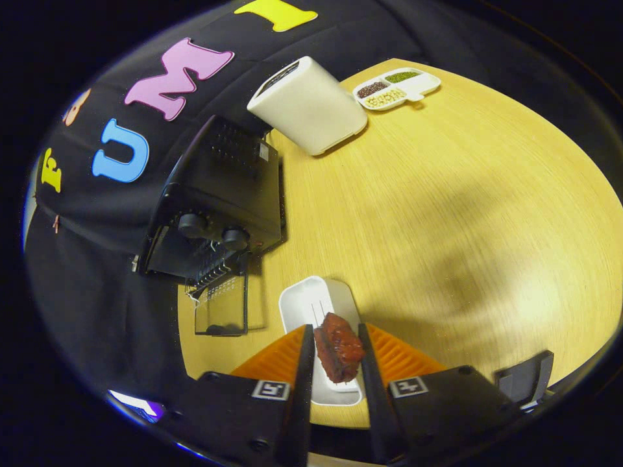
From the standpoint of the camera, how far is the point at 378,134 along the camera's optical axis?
0.911ft

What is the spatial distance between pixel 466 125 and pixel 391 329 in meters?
0.292

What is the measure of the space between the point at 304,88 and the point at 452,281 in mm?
303

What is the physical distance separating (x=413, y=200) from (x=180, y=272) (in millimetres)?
504

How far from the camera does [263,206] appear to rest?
1.006 feet

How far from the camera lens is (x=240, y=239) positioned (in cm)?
27.3

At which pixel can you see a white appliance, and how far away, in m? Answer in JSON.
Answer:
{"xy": [308, 107], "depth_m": 0.237}

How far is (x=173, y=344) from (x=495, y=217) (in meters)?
1.170

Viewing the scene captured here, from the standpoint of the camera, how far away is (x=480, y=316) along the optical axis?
122 mm

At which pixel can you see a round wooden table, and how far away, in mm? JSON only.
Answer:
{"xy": [461, 214], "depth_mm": 166}

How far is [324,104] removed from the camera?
0.782 feet

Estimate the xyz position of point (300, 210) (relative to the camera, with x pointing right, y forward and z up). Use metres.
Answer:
(-0.018, 0.334, 0.042)

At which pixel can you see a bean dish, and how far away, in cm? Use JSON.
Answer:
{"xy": [397, 88], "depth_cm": 27.1}

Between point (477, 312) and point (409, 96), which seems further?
point (409, 96)

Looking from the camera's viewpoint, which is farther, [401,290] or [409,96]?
[409,96]

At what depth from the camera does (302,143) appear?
1.008 feet

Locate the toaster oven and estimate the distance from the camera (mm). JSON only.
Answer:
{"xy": [214, 201], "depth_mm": 239}

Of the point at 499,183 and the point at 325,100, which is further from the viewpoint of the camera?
the point at 325,100

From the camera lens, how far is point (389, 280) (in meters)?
0.197

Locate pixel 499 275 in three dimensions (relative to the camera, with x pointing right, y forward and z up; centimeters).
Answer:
(15.7, 12.3, -3.9)

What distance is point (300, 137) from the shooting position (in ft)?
0.953

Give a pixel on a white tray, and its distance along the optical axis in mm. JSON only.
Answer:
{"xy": [310, 301], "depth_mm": 239}
